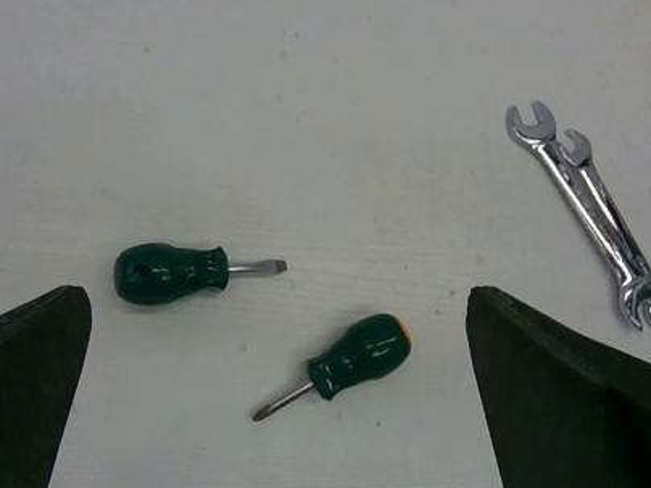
Of the spot at pixel <476, 211> and the spot at pixel <139, 388>, nearest the camera position is the spot at pixel <139, 388>.
Measured point to point, the spot at pixel <315, 271> and the spot at pixel <273, 94> are 113 millimetres apart.
From the viewpoint of this photo, the spot at pixel <120, 68> is 366 millimetres away.
The distance from the camera to the spot at pixel <537, 263> comes out to 410 millimetres.
